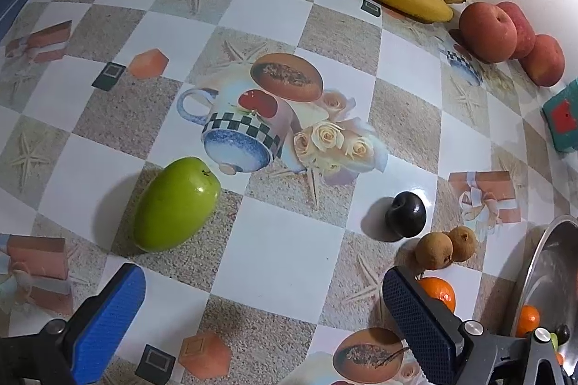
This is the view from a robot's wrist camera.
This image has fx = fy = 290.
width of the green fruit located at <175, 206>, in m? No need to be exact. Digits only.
0.03
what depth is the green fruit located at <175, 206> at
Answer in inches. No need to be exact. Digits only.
5
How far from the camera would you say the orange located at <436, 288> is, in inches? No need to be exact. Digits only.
5
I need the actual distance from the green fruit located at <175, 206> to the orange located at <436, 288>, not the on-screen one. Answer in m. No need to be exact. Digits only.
0.15
